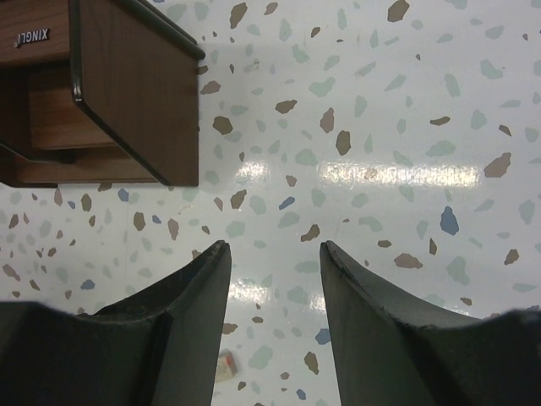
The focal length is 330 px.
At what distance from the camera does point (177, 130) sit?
281 millimetres

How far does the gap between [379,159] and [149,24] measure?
0.20 m

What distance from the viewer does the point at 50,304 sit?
37.1cm

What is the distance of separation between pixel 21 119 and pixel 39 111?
0.01 m

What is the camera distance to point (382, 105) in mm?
269

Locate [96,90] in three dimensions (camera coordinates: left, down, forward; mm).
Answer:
(109, -71, 200)

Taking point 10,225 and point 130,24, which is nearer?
point 130,24

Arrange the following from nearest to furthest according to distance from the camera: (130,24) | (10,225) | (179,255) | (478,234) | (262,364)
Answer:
(130,24)
(478,234)
(262,364)
(179,255)
(10,225)

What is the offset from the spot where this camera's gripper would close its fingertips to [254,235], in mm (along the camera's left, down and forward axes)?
(19, 7, 152)

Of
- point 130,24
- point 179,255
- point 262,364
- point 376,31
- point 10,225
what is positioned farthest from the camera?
point 10,225

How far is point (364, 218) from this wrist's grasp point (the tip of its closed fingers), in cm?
14.4

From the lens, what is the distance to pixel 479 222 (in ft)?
0.82

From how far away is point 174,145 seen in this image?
278mm

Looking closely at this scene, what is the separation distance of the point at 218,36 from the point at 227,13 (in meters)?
0.02

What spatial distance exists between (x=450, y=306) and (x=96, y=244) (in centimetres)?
34.2

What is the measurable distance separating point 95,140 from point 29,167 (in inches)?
5.06

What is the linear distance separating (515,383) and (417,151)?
0.825 feet

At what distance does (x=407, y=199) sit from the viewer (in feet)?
0.86

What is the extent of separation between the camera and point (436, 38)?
10.10 inches

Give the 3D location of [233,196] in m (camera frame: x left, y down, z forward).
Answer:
(0.040, -0.011, 0.307)

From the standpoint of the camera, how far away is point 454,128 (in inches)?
9.98

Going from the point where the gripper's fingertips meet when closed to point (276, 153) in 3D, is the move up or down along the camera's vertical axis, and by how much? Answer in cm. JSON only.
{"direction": "up", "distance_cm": 6.6}

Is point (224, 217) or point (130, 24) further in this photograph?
point (224, 217)

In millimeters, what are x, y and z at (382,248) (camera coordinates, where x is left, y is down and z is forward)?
(-85, 32, 269)

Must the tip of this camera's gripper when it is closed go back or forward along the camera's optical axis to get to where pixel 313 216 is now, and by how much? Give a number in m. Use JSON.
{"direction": "forward", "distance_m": 0.136}

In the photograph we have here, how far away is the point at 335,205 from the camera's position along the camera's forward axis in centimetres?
28.0

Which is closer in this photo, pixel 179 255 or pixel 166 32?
pixel 166 32
